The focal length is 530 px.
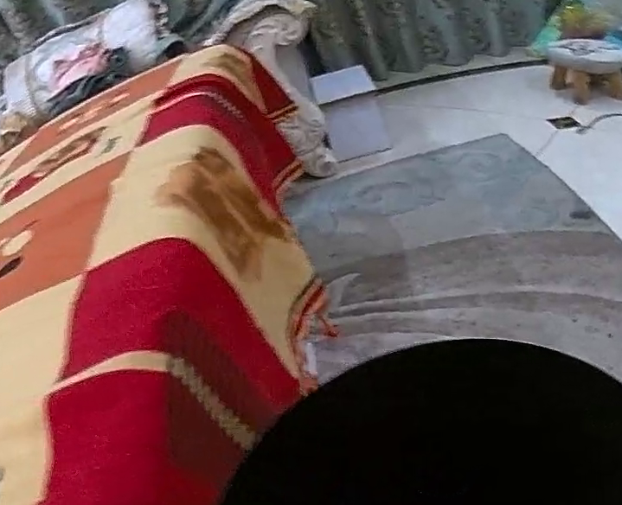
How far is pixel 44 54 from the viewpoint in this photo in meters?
1.588

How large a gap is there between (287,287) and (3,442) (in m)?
0.344

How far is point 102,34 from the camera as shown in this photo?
1518 millimetres

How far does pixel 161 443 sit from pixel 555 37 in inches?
79.35

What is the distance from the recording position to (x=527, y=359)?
0.220m

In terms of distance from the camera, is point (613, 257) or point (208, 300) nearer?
point (208, 300)

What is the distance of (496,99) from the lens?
65.74 inches

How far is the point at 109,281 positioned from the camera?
0.360m

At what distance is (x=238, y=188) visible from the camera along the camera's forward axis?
540 mm

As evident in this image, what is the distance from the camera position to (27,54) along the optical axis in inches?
65.39

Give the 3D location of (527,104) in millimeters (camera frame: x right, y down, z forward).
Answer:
(671, -521, 1595)

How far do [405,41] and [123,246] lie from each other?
1.893 meters

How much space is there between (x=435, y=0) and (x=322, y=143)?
0.981 metres

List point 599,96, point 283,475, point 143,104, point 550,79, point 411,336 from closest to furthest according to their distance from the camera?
point 283,475, point 143,104, point 411,336, point 599,96, point 550,79

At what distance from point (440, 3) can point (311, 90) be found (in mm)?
830

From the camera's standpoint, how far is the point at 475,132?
148.1 centimetres

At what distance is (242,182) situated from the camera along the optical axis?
557mm

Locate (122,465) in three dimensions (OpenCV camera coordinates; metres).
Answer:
(-0.089, 0.094, 0.221)

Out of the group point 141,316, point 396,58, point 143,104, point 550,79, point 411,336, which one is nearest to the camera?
point 141,316

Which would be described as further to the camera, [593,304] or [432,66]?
[432,66]

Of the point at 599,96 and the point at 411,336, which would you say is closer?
the point at 411,336

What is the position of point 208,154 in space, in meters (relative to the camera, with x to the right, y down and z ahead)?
(-0.102, -0.104, 0.535)

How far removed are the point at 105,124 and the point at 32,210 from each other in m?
0.239
